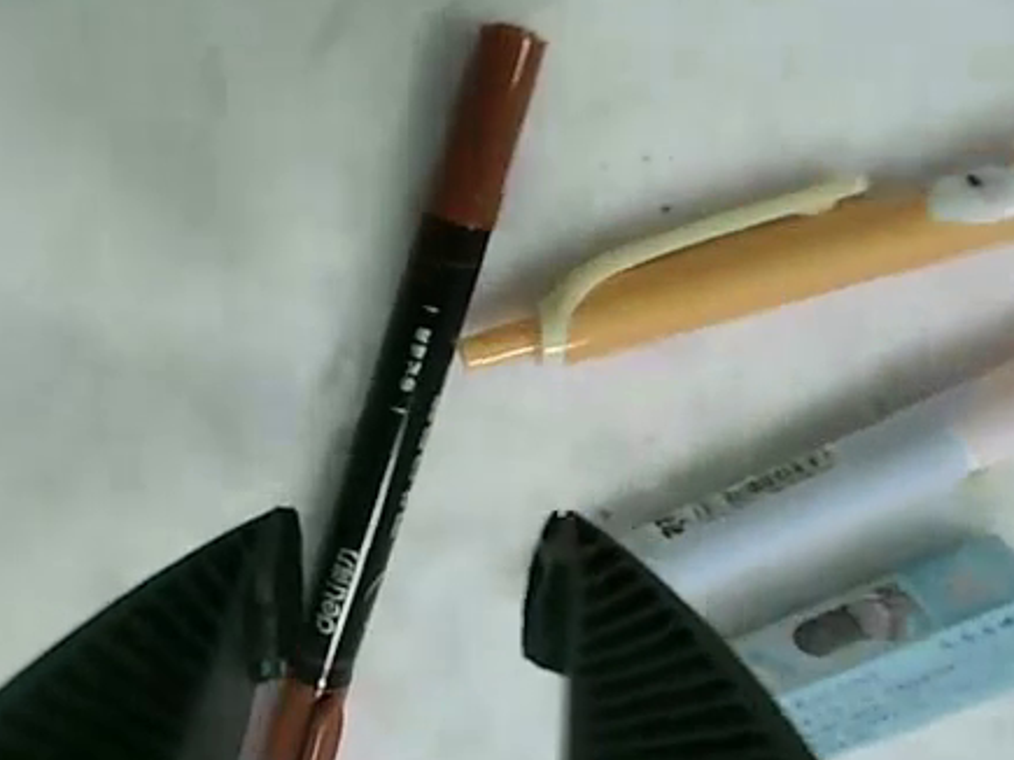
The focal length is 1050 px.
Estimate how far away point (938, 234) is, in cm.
14.7
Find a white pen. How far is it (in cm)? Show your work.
Location: (854, 483)
Edge pixels: (849, 436), (886, 517)
Span in the image = √((886 − 849)² + (517 − 436)²) = 89 px
Real span ≈ 1.4 cm
Distance = focal length × real span ÷ span in the image = 1050 × 1.4 ÷ 89 = 16.5 cm
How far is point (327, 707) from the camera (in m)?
0.169
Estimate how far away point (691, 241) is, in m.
0.151
